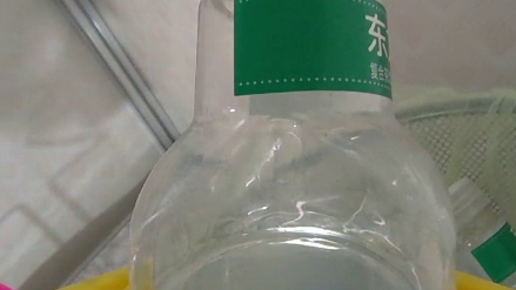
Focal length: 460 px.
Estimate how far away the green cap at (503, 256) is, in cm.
20.2
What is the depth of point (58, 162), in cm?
68.1
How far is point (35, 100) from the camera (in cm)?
64.1
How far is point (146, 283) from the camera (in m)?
0.069
